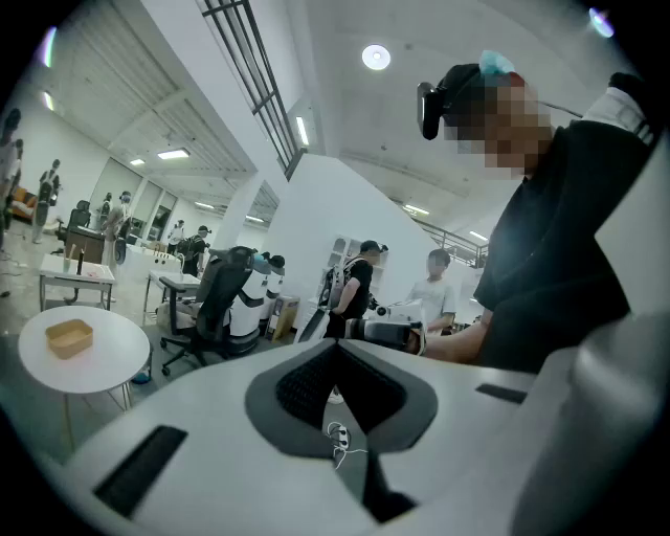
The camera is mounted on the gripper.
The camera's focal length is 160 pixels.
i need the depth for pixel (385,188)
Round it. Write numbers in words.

Six hundred twenty-eight centimetres

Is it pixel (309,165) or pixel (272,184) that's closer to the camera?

Pixel (272,184)

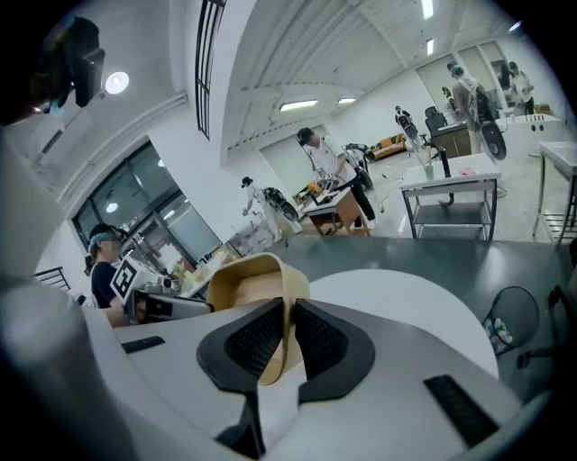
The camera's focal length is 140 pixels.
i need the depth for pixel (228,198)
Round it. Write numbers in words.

Three hundred twenty-nine centimetres

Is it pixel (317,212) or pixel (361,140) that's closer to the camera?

Pixel (317,212)

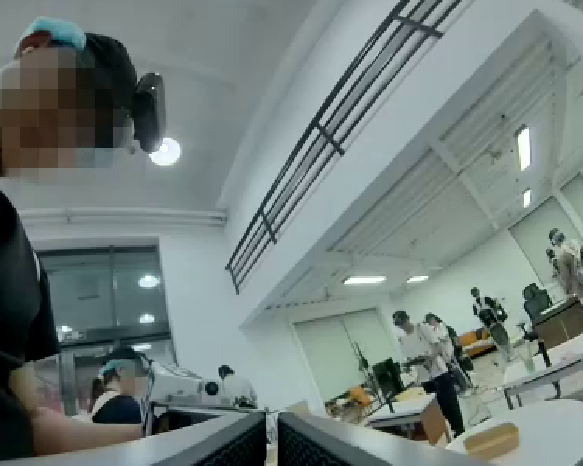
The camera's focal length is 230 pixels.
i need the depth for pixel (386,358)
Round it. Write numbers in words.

Five hundred thirty-nine centimetres

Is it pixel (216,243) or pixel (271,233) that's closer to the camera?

Pixel (271,233)

